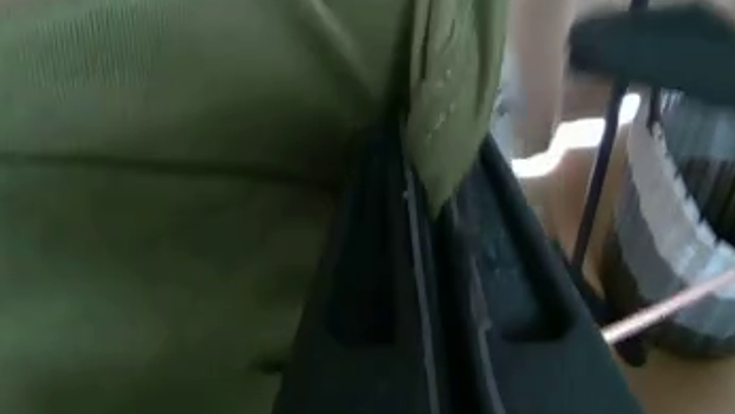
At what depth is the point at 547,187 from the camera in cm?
149.2

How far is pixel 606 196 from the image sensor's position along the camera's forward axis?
4.298 feet

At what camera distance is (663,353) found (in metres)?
1.28

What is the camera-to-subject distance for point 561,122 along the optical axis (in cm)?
149.3

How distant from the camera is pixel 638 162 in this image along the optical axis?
1143 mm

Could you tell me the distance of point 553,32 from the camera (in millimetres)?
1270

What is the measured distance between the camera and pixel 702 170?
1414 millimetres

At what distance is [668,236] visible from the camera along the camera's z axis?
1.06m

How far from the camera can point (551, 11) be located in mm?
1237
